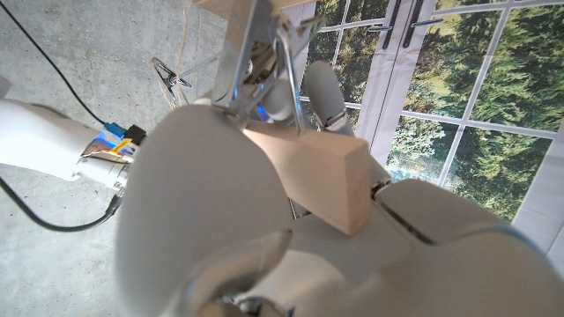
(1) Distance from the spot at (451, 120) to the spot at (493, 95)?
1: 0.152 m 2: 0.069 m
Solution: 2
(2) Work out how far the spot at (426, 180) is from the camera's viewpoint.
1: 0.453 m 2: 0.288 m
Solution: 1
(3) what depth is the spot at (109, 161) at
1: 0.270 m 2: 0.127 m
Solution: 1
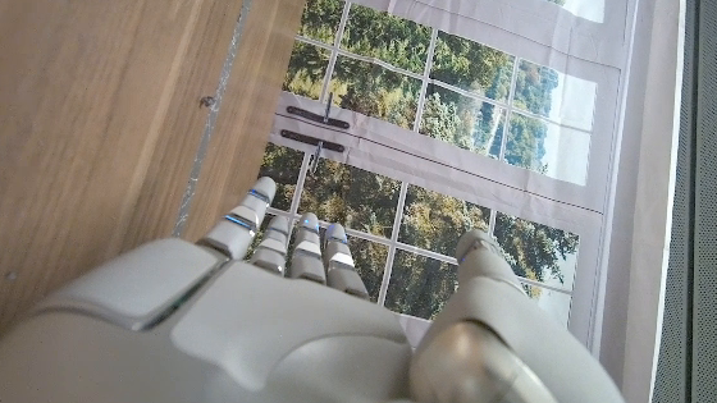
(4) Distance from the spot at (394, 1) to the spot at (99, 102)?
1: 0.416 m 2: 0.657 m
Solution: 2
(5) Work out how far the spot at (394, 1) is from the camera's viewpoint.
1: 0.646 m 2: 1.419 m 3: 3.118 m
Solution: 1
(6) what depth is the spot at (30, 110) at
1: 0.050 m 2: 0.231 m 3: 0.107 m 4: 0.023 m
Solution: 3
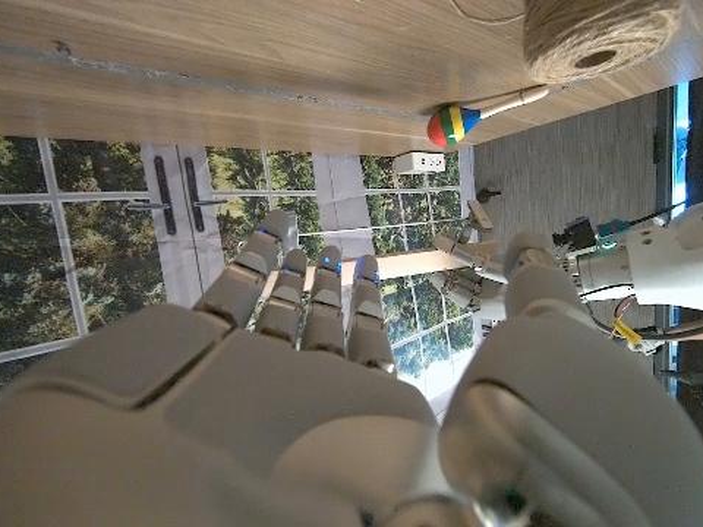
(7) Distance from the spot at (235, 73) to the spot at (618, 177)?
1: 3.309 m 2: 1.920 m
Solution: 2
(8) Work out how far the spot at (618, 177) is from the camera's viewpoint.
1: 1.579 m 2: 3.336 m 3: 7.044 m 4: 0.748 m
Solution: 1
(9) what depth is the spot at (177, 258) at
1: 1.002 m 2: 0.601 m
Solution: 2
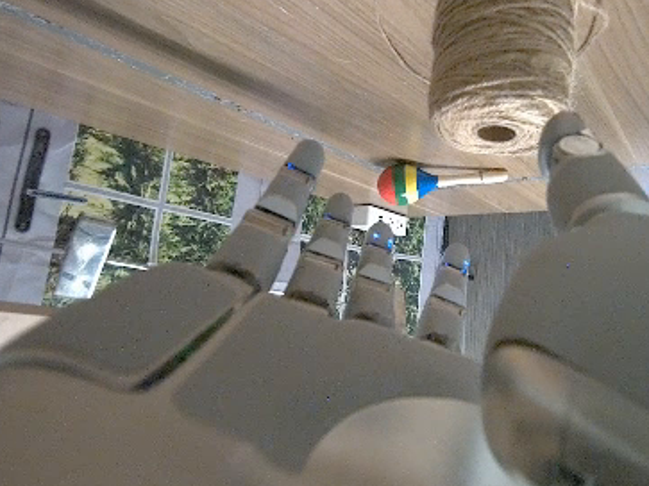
(10) Distance from the spot at (240, 127) to the spot at (581, 111)?
1: 0.616 m 2: 0.412 m 3: 0.922 m
Solution: 2
(11) Work out how far the spot at (581, 111) is from the camera's viewpoint.
1: 0.186 m 2: 0.335 m 3: 0.103 m 4: 0.605 m
Solution: 2
(12) what depth is the spot at (67, 118) at
1: 1.197 m 2: 0.633 m
Solution: 2
